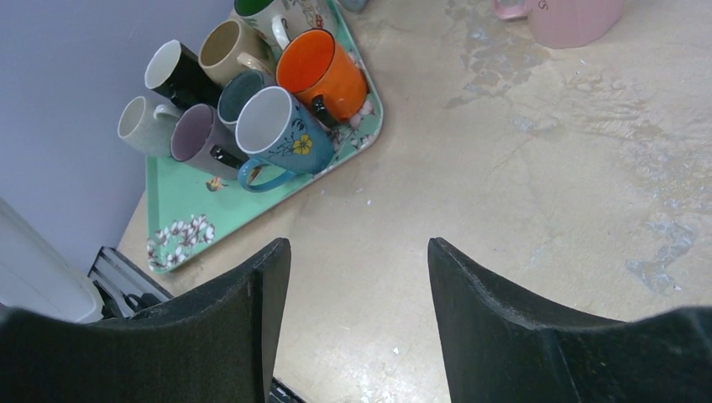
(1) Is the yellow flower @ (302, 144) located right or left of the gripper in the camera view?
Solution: Left
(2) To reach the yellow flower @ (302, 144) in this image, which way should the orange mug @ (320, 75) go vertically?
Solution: Down
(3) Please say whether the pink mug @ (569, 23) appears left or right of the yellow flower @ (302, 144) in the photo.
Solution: Right
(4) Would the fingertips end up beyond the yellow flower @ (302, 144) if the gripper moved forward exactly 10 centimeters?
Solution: No
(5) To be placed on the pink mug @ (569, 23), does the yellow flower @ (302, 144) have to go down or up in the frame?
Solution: Up
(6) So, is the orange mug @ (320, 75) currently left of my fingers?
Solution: Yes
